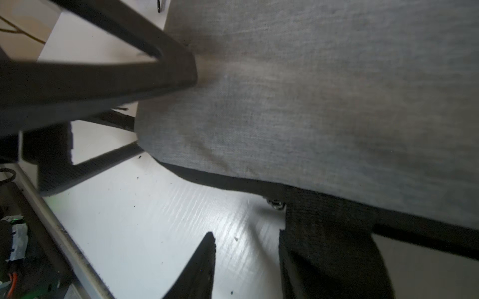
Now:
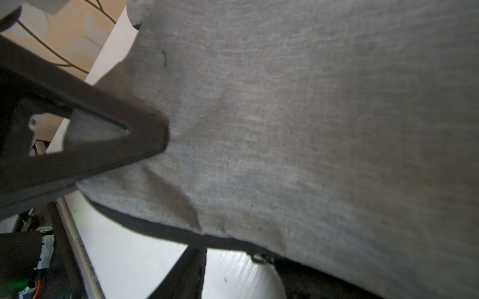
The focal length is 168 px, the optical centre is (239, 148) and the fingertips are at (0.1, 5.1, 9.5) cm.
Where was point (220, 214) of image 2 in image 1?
[247, 160]
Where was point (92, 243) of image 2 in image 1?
[76, 227]
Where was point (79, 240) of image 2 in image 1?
[59, 226]
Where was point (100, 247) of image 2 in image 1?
[86, 230]
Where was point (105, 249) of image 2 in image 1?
[94, 230]
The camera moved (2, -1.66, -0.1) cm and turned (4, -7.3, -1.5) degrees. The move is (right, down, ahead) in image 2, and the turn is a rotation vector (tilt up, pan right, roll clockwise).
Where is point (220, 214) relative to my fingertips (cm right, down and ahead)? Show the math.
In image 1: (247, 160)
Lens distortion: small
With the camera's turn undone = (247, 160) rotated by (-4, 7.3, 1.5) degrees = (268, 173)
Disparity in x = 268 - 220 = 48 px
Pixels from centre = 268 - 239 = 29 px
Depth = (focal length * move right - pixels from centre * move ahead) / disparity = (168 * 2 - 29 * (-0.1)) / 48 = (336 - (-2.9)) / 48 = 338.9 / 48 = 7.1 cm
Right of the camera ≈ -0.8 cm
Down from the camera ≈ 2.6 cm
Offset = (right, down, depth) - fingertips = (-0.8, 2.6, 7.1) - (0.1, 5.1, 9.5) = (-0.9, -2.5, -2.4) cm
Is that point where the fingertips would close? no
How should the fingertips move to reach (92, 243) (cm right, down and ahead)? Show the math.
In image 1: (76, 227)
Lens distortion: small
With the camera's turn undone = (76, 227) rotated by (-4, 7.3, 1.5) degrees = (107, 229)
Disparity in x = 107 - 92 = 15 px
Pixels from centre = 107 - 239 = -132 px
Depth = (focal length * move right - pixels from centre * move ahead) / disparity = (168 * 2 - (-132) * (-0.1)) / 15 = (336 - 13.2) / 15 = 322.8 / 15 = 21.5 cm
Right of the camera ≈ -19.0 cm
Down from the camera ≈ 11.4 cm
Offset = (right, down, depth) - fingertips = (-19.0, 11.4, 21.5) - (0.1, 5.1, 9.5) = (-19.1, 6.3, 12.0) cm
Is that point where the fingertips would close? no
